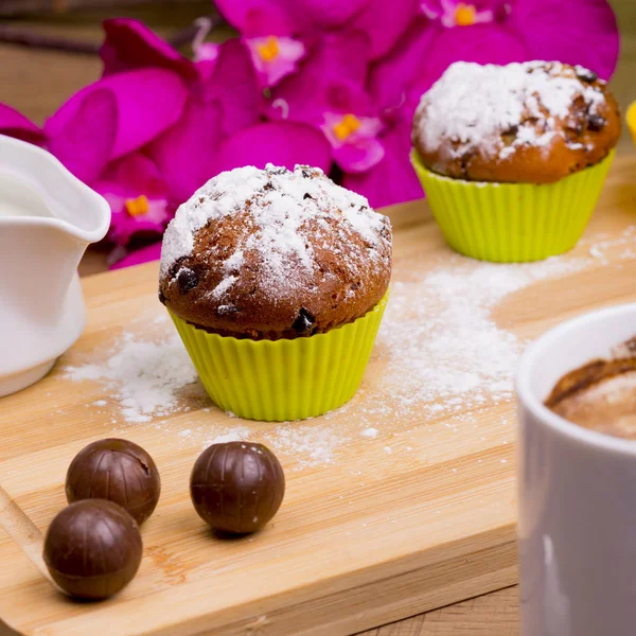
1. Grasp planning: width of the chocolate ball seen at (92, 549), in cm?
About 2.6 cm
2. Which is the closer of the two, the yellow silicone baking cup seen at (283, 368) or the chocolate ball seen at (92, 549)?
The chocolate ball
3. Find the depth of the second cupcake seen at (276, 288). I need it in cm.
About 51.0 cm
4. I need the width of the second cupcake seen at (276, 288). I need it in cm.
About 7.0 cm
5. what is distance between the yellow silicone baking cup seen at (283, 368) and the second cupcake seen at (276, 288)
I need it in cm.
About 3.0 cm
